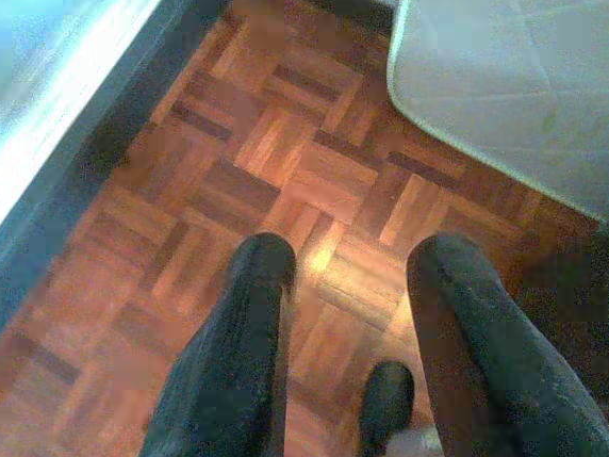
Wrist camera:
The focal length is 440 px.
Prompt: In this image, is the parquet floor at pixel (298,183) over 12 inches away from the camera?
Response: Yes

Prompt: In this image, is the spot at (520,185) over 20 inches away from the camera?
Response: Yes

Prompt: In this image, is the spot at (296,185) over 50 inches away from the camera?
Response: No

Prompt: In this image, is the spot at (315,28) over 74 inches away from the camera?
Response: No

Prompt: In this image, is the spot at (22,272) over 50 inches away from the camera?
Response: No

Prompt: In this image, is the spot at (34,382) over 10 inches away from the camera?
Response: Yes

